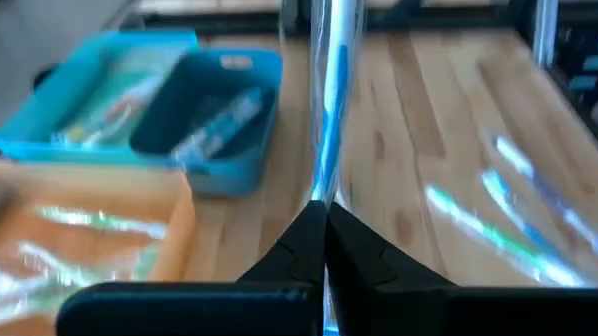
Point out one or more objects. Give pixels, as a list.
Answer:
- wrapped blue toothbrush (330, 94)

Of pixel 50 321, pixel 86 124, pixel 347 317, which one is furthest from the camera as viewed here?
pixel 86 124

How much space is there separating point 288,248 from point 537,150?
0.446 m

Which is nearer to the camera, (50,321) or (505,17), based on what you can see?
(50,321)

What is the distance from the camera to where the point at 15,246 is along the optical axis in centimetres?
34.2

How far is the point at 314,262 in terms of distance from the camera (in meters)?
0.066

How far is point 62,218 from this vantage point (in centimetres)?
36.2

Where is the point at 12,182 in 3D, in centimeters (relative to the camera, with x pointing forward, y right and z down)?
(36.6, -33.3, 1.7)

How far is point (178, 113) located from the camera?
43.0 cm

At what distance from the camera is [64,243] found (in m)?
0.348

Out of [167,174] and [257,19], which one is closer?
[167,174]

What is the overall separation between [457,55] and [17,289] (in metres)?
0.661

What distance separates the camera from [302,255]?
6.9cm

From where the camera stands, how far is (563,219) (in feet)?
1.108

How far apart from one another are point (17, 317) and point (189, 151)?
0.217 meters

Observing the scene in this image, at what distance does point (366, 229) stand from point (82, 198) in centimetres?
40.1

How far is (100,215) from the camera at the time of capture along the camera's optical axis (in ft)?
1.176

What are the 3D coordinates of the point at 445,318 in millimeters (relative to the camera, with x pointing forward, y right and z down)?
(37, 17, 17)
